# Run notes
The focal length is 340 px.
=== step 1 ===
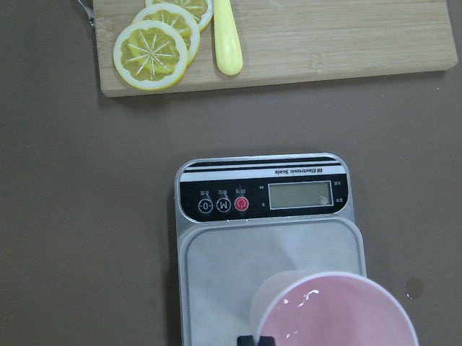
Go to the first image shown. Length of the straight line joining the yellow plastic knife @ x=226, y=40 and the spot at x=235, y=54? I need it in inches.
0.6 in

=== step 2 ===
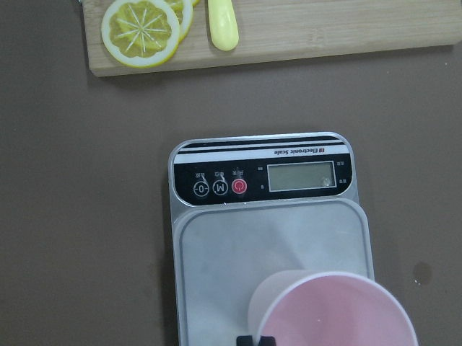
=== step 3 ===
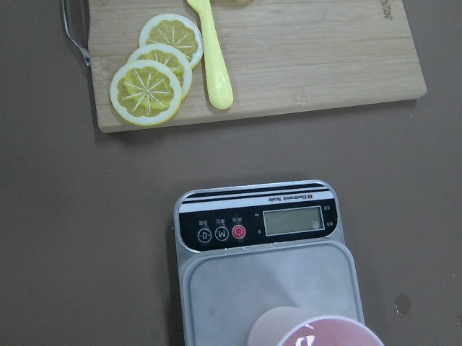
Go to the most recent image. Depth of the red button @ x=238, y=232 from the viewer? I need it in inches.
11.0 in

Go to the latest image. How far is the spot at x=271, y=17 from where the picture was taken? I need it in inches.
13.1 in

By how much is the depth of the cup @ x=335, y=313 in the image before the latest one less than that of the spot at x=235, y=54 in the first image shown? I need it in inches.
2.4 in

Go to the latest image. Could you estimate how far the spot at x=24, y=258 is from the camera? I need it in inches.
10.5 in

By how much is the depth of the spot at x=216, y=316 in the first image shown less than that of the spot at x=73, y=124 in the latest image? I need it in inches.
2.1 in

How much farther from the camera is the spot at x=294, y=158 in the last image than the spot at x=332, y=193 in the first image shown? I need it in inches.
1.9 in

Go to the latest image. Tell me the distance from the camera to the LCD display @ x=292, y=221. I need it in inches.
11.5 in

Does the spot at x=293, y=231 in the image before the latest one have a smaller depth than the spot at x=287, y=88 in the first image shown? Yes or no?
yes

